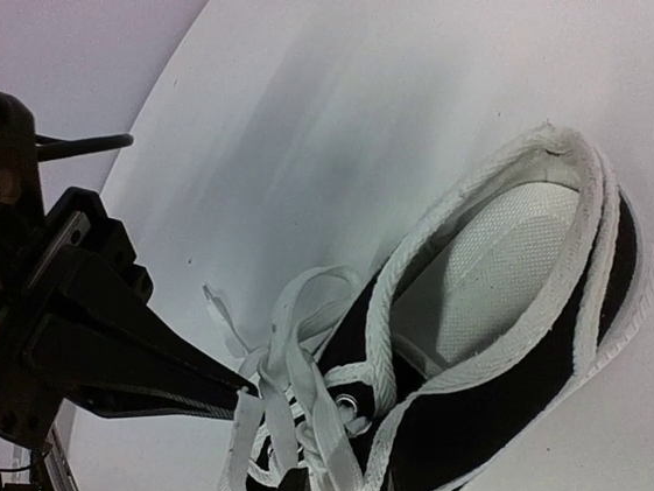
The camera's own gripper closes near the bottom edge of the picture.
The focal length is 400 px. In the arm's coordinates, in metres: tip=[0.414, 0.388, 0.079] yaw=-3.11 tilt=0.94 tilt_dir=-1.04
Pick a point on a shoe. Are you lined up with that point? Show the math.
Shoe: at (535, 391)
Going straight down, the gripper lands at: (376, 477)
Error right in the picture ≈ 0.044 m
Error up in the picture ≈ 0.022 m
Picture right, in the arm's axes = (cos(yaw), sin(yaw)) = (cos(-3.11), sin(-3.11)) = (-1.000, -0.032)
Picture up, in the arm's axes = (-sin(yaw), cos(yaw)) = (0.032, -1.000)
Move = error right · picture right + error up · picture up = 0.044 · (-1.000, -0.032) + 0.022 · (0.032, -1.000) = (-0.043, -0.023) m
New position = tip + move = (0.414, 0.388) + (-0.043, -0.023) = (0.371, 0.365) m
Length of the move = √((-0.043)² + (-0.023)²) = 0.049 m
Lined up (within 0.02 m)? 0.049 ≥ 0.02, so no
